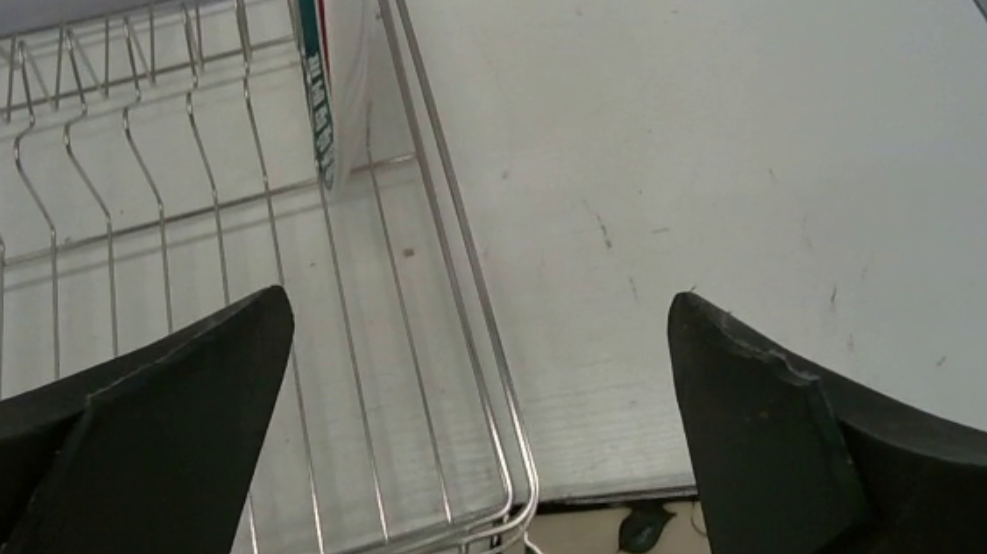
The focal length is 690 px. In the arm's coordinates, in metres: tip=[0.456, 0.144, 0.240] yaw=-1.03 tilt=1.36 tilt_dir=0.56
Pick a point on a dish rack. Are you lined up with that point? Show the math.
Dish rack: at (134, 183)
Where the gripper would land if lowered straight down: (529, 462)
Offset right in the picture ~ -0.243 m
Offset up in the picture ~ 0.163 m
Picture right, in the arm's axes = (cos(yaw), sin(yaw)) = (cos(-1.03), sin(-1.03)) = (0.515, -0.857)
Picture up, in the arm's axes = (-sin(yaw), cos(yaw)) = (0.857, 0.515)
Move = offset right * picture right + offset up * picture up = -0.243 * (0.515, -0.857) + 0.163 * (0.857, 0.515) = (0.015, 0.292) m
Target = tip + move = (0.456, 0.144) + (0.015, 0.292) = (0.471, 0.436) m
Length of the move = sqrt(0.015**2 + 0.292**2) = 0.292 m
Lined up (within 0.02 m)? 0.292 >= 0.02, so no
